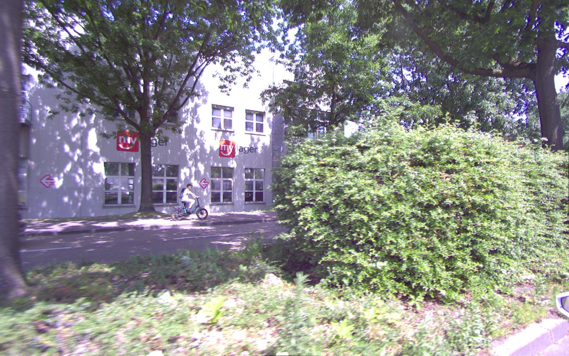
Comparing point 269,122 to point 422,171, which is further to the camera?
point 269,122

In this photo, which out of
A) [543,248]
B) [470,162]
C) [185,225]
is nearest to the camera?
[470,162]

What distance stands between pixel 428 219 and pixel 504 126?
81.0ft

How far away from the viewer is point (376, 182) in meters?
3.52

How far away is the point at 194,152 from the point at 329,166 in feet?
70.2

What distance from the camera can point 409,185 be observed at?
3.60m

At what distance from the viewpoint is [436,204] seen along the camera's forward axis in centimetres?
343

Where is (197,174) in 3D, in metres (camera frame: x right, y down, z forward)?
(-7.20, -0.42, 23.54)

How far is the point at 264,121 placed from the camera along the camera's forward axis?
87.7 feet

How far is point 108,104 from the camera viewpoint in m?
13.2

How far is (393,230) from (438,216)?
1.81 feet

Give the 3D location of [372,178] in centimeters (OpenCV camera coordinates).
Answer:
(105, -2, 358)

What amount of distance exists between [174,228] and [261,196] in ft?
52.4

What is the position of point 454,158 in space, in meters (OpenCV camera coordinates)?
(2.04, -0.25, 3.56)

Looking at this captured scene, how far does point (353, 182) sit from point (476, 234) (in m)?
1.56

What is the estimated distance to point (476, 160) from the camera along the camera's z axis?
11.9ft

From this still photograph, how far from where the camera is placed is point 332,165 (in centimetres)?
359

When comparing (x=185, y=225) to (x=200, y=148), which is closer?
(x=185, y=225)

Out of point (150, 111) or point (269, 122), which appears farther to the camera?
point (269, 122)

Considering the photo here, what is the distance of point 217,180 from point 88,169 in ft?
29.6

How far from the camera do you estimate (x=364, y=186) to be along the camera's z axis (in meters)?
3.48

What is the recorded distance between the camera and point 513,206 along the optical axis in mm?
3790

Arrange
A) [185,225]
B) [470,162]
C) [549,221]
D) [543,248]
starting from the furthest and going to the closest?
[185,225], [549,221], [543,248], [470,162]
